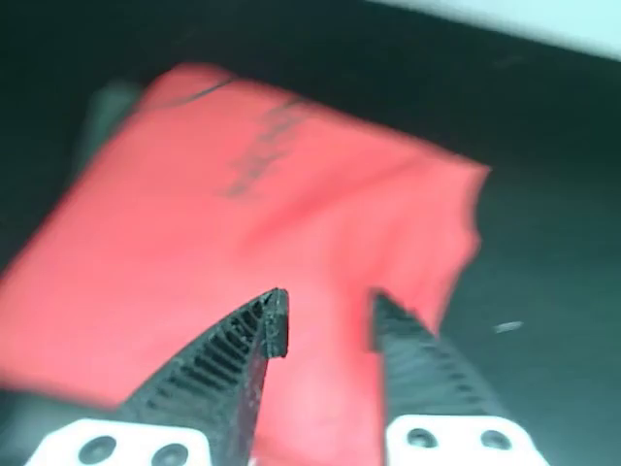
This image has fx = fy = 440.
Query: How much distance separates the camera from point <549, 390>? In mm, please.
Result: 249 mm
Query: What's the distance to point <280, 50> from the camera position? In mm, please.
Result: 249 mm
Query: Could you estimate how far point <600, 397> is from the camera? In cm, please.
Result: 25.7 cm
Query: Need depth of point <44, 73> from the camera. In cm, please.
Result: 21.4 cm
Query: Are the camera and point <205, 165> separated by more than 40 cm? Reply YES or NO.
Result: NO
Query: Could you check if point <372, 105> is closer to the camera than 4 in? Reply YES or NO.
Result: NO
